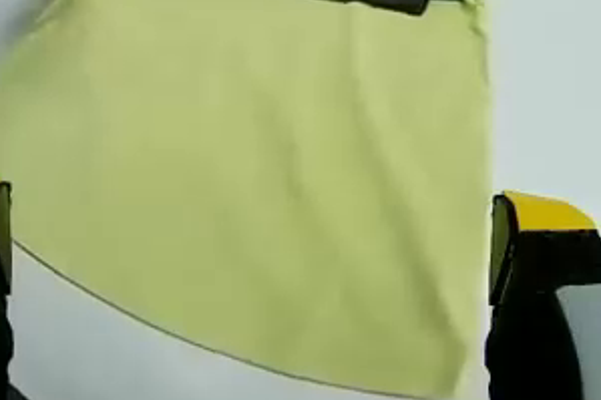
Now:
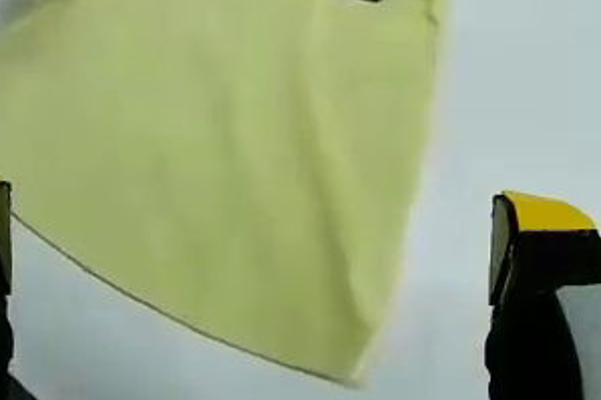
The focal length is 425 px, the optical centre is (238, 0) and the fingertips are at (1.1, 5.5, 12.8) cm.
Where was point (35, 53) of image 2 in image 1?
[40, 66]
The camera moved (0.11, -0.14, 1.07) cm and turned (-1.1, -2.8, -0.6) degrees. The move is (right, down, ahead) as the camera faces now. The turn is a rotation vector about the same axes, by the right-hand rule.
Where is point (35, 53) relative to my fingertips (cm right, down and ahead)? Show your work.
Match in image 1: (40, 66)
Lens distortion: too large to triangulate
Estimated depth ≈ 32.3 cm
Right of the camera ≈ -16.9 cm
Down from the camera ≈ 4.4 cm
From the fingertips = (right, down, depth) - fingertips = (-16.9, 4.4, 32.3) - (1.1, 5.5, 12.8) = (-18.0, -1.1, 19.5) cm
Would closing now pinch that exact spot? no
